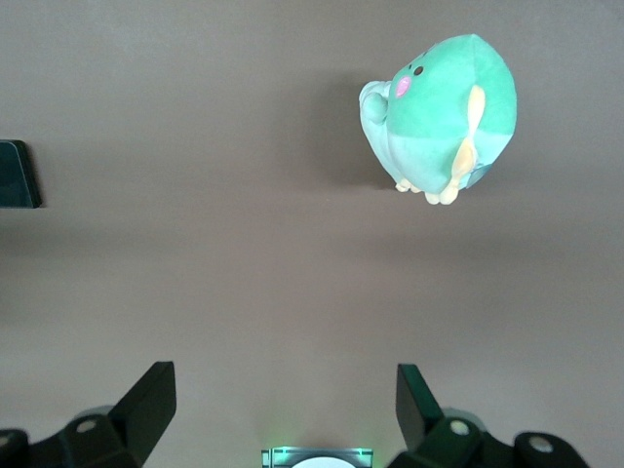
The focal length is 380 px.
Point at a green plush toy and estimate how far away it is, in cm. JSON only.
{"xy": [439, 124], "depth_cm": 28.9}
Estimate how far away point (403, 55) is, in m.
0.427
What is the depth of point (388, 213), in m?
0.498
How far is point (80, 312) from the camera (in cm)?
54.8
